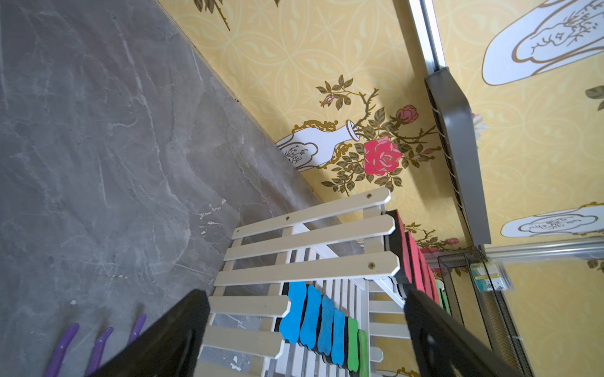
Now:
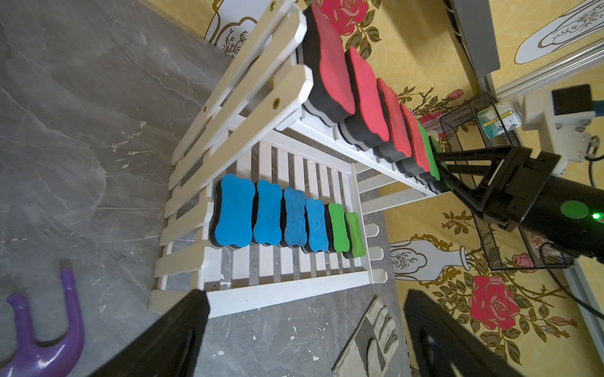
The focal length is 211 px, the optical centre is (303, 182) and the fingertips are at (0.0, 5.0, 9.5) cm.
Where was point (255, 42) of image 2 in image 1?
[348, 208]
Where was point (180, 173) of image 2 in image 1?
[241, 253]
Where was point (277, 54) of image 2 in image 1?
[372, 232]
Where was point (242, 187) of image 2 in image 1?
[299, 288]
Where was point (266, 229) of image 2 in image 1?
[308, 331]
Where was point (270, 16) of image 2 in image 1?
[366, 201]
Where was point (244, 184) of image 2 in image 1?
[301, 285]
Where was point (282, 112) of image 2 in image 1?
[375, 274]
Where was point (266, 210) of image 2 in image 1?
[310, 314]
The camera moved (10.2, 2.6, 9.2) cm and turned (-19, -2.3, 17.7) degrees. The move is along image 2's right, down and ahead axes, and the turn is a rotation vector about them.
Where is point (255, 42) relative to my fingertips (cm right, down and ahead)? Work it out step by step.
In image 1: (348, 208)
Lens distortion: small
Without the rotation = (348, 208) rotated by (19, 2.3, -17.7) degrees = (353, 121)
Parallax in x = 353 − 255 = 98 px
Pixels from centre = 353 − 303 = 50 px
Depth = (focal length × move right − pixels from centre × move ahead) ÷ parallax = (211 × 10.2 − 50 × 9.2) ÷ 98 = (2152.2 − 460) ÷ 98 = 1692.2 ÷ 98 = 17.3 cm
Right of the camera ≈ -3.9 cm
Down from the camera ≈ -10.9 cm
Offset = (right, down, depth) − fingertips = (-3.9, -10.9, 17.3) − (0.0, 5.0, 9.5) = (-3.9, -15.9, 7.8) cm
Between the fingers? no
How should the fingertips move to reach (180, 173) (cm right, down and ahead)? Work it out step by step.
In image 1: (241, 253)
Lens distortion: small
Without the rotation = (241, 253) rotated by (19, 2.3, -17.7) degrees = (266, 194)
Parallax in x = 266 − 180 = 86 px
Pixels from centre = 266 − 303 = -37 px
Depth = (focal length × move right − pixels from centre × move ahead) ÷ parallax = (211 × 10.2 − (-37) × 9.2) ÷ 86 = (2152.2 − (-340.4)) ÷ 86 = 2492.6 ÷ 86 = 29.0 cm
Right of the camera = (x − centre x) × depth ÷ focal length = (180 − 303) × 29.0 ÷ 211 = -16.9 cm
Down from the camera = (y − centre y) × depth ÷ focal length = (173 − 182) × 29.0 ÷ 211 = -1.2 cm
Offset = (right, down, depth) − fingertips = (-16.9, -1.2, 29.0) − (0.0, 5.0, 9.5) = (-16.9, -6.2, 19.5) cm
Between the fingers? no
